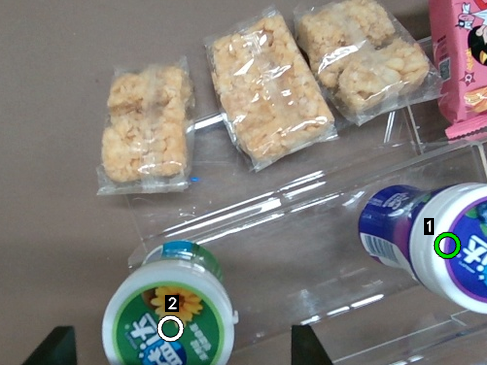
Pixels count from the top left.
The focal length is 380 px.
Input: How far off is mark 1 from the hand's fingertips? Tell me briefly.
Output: Estimated at 11.3 cm.
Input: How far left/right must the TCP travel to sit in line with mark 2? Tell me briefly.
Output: It comes to 0.7 cm to the left.
